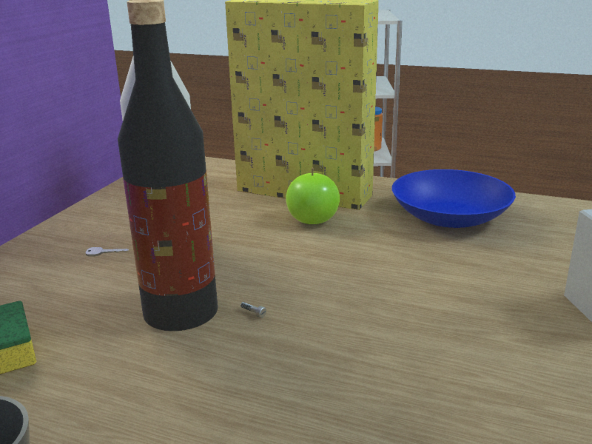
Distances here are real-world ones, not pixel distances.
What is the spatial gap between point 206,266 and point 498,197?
43.6 centimetres

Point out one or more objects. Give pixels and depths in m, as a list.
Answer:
- bolt (257, 311): 0.628 m
- bottle (166, 184): 0.553 m

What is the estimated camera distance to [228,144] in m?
3.302

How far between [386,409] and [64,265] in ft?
1.407

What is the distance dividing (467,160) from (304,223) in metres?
2.335

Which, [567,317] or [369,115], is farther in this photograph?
[369,115]

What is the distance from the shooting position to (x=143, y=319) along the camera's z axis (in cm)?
63.6

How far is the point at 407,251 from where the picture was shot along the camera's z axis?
0.756 metres

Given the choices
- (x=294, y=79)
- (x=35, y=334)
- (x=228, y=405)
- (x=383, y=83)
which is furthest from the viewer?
(x=383, y=83)

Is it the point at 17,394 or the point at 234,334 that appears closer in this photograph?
the point at 17,394

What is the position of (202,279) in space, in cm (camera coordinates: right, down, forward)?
(-9.0, 5.5, 60.8)

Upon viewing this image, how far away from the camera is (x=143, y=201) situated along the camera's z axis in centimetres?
56.1

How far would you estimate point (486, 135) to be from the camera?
3359mm

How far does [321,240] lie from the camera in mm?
789

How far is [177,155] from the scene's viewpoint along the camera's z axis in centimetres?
54.6

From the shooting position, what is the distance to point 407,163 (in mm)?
2985

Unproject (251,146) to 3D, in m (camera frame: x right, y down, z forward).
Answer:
(-0.063, -0.108, 0.902)

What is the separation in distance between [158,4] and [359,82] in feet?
1.116
